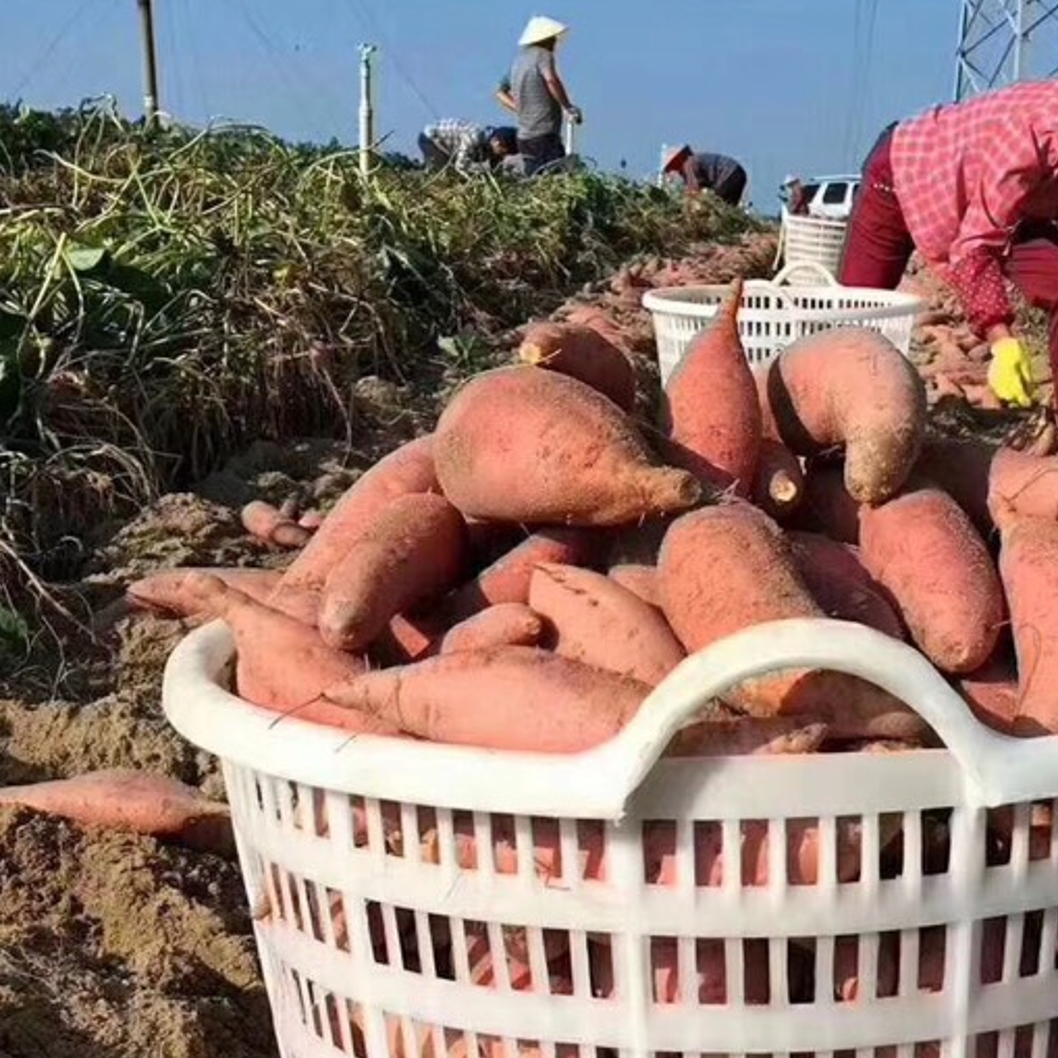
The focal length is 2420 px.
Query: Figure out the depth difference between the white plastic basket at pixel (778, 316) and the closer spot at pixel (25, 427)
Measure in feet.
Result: 2.3
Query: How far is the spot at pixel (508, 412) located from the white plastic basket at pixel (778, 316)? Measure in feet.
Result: 8.0
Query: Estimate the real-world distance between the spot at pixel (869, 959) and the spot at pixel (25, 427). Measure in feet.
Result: 7.7
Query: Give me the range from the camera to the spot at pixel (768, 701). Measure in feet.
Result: 6.3
